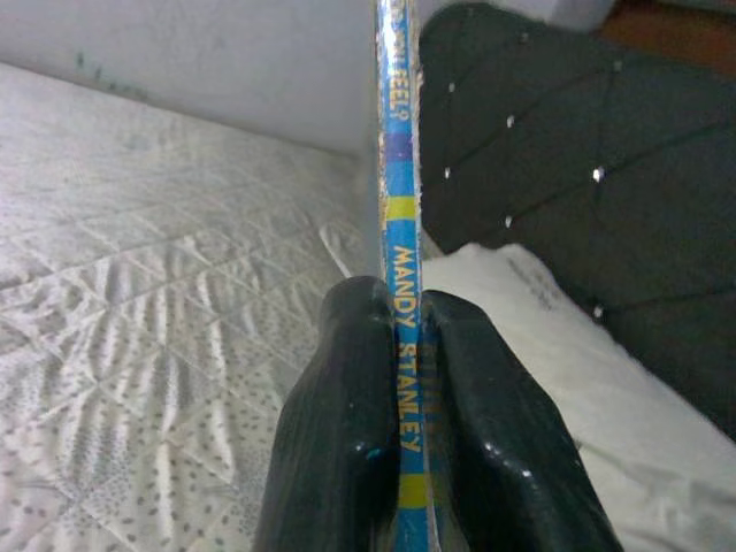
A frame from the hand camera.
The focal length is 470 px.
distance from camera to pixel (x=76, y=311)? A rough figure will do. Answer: The camera is separated from pixel (x=76, y=311) by 0.58 metres.
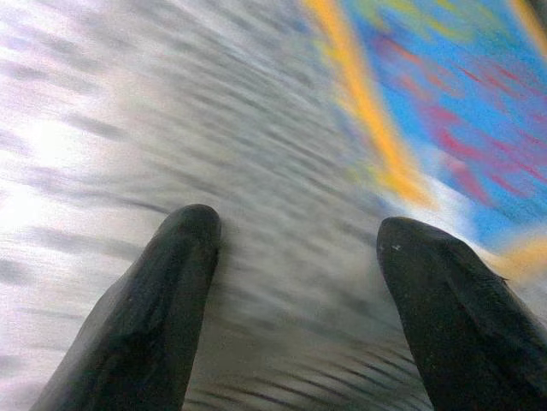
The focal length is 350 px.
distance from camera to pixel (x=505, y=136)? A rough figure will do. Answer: The camera is separated from pixel (x=505, y=136) by 0.14 metres.
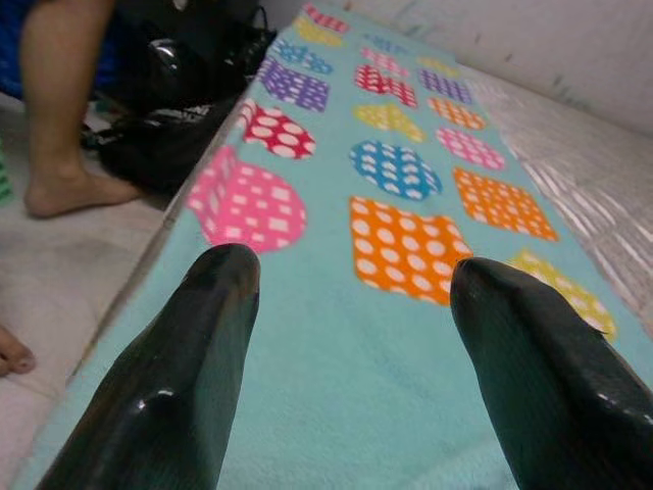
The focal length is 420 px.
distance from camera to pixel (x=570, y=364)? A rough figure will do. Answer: The camera is separated from pixel (x=570, y=364) by 0.06 metres.
